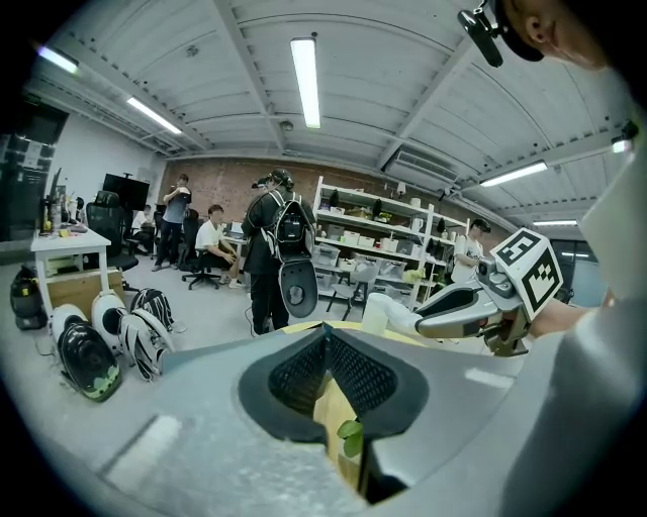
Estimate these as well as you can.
Between pixel 193,329 and pixel 375,150, which is further from where the shot was taken?
Answer: pixel 375,150
Please compare pixel 365,167 and pixel 240,284 and say which is nearer to the camera.
Answer: pixel 240,284
Would pixel 256,171 be farther from the viewpoint than pixel 360,131?
Answer: yes
i need the depth for pixel 364,132
In m, please.
Answer: 2.08 metres
how far pixel 193,329 from pixel 364,132
In m, please.
Answer: 3.44 metres
need distance pixel 256,171 to pixel 240,284
In m, please.
Answer: 2.33 metres
